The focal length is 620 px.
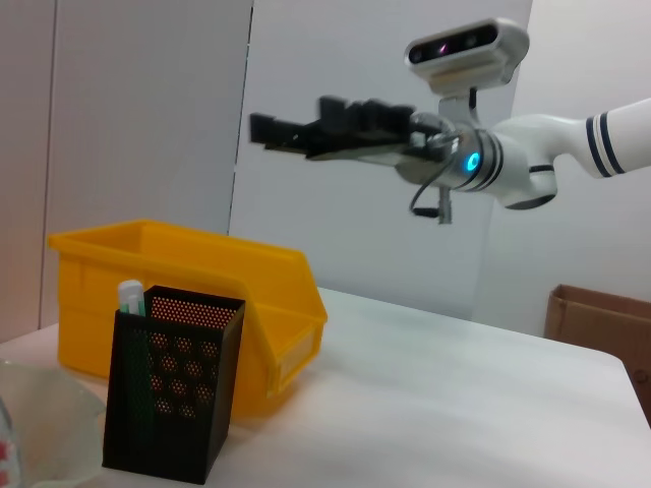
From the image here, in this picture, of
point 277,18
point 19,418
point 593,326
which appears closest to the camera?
point 19,418

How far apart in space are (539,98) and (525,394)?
2213mm

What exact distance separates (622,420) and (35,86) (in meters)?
0.65

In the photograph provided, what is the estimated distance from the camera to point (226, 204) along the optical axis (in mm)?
987

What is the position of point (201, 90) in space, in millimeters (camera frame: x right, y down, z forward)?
(-159, -213, 850)

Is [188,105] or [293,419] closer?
[293,419]

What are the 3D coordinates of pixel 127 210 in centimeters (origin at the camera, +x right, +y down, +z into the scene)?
(-22.7, -4.3, 73.9)

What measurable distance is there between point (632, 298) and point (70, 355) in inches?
107.13

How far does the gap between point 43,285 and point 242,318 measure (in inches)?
11.08

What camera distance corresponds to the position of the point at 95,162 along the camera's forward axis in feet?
2.20

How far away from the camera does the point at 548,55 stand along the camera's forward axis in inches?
100.91

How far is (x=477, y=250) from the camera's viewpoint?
919 mm

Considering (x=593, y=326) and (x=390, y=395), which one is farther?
(x=593, y=326)

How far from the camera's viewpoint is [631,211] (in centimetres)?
270.5

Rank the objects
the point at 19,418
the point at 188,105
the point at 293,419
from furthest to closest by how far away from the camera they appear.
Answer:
the point at 188,105, the point at 293,419, the point at 19,418

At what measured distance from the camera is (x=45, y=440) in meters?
0.40

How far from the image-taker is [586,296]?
2804 mm

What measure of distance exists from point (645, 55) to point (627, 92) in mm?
151

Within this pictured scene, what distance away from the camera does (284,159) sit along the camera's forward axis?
971 millimetres

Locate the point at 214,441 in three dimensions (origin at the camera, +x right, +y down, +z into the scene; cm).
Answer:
(-7.1, 13.4, 42.6)

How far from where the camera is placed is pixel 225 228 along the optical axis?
99.6 centimetres

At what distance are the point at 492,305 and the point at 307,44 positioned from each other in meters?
2.23

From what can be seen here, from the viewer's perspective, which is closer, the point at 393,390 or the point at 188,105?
the point at 393,390
